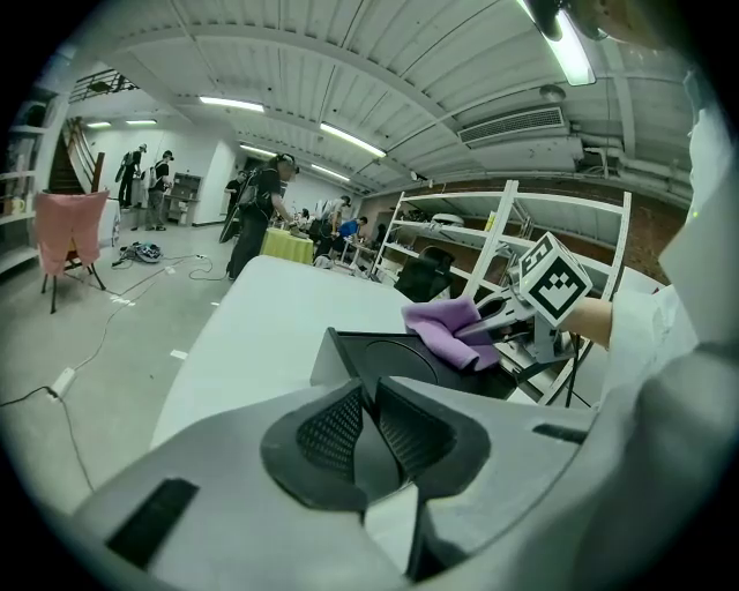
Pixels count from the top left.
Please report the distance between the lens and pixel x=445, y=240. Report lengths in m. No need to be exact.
Close to 2.72 m.
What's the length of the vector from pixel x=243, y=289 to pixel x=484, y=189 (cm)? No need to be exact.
Around 312 cm, point to point.
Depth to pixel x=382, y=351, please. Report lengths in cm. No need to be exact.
Roughly 19 cm from the viewpoint.
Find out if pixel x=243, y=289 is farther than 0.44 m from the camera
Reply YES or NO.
NO
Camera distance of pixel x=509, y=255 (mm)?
1669 mm, roughly.
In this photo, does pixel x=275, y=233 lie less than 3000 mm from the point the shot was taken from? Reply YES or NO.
YES
